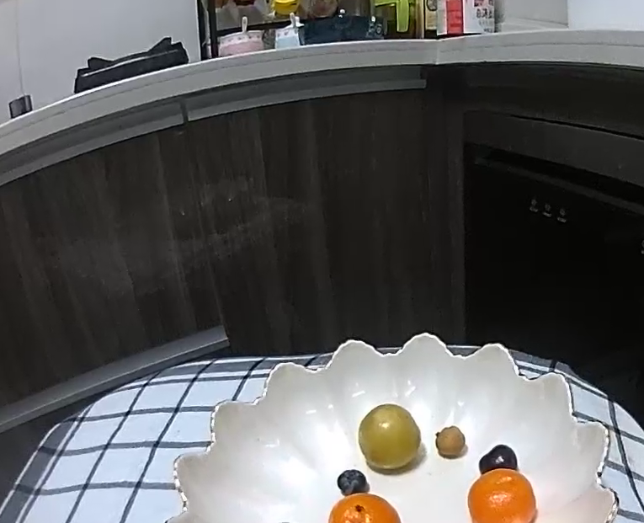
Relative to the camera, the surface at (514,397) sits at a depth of 14.3 in.
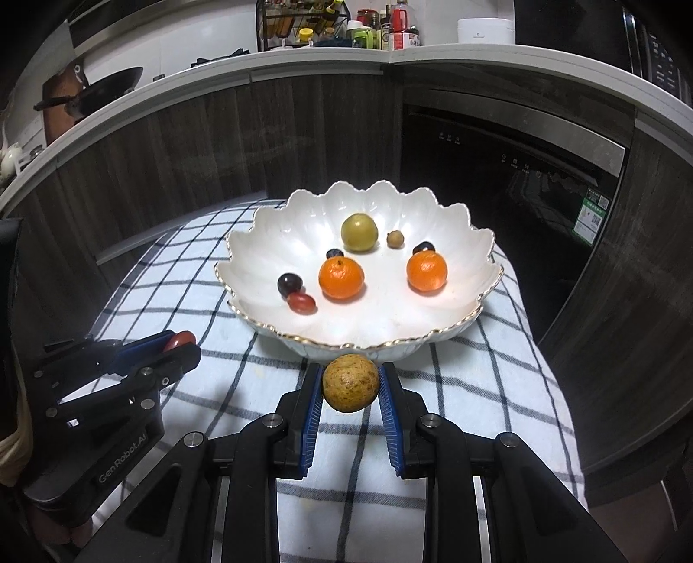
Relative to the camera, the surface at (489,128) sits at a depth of 15.7 in.
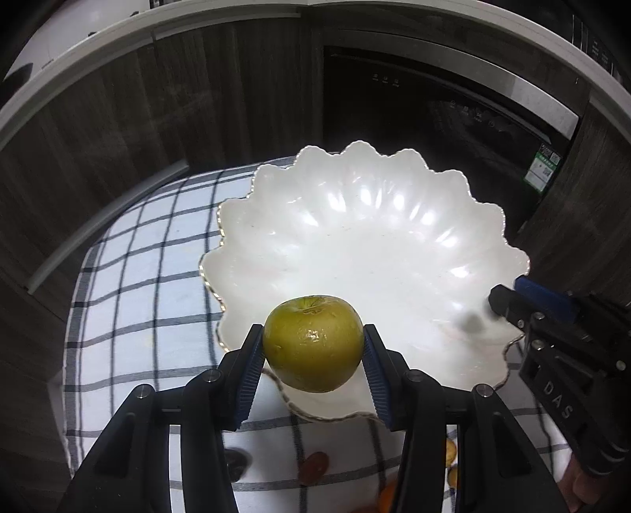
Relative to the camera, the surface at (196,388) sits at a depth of 2.5 in.
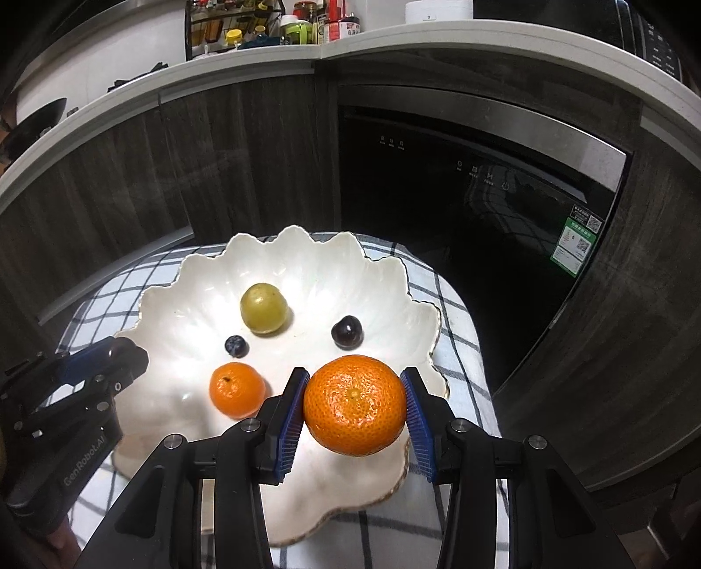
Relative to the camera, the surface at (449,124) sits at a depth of 13.0 in.
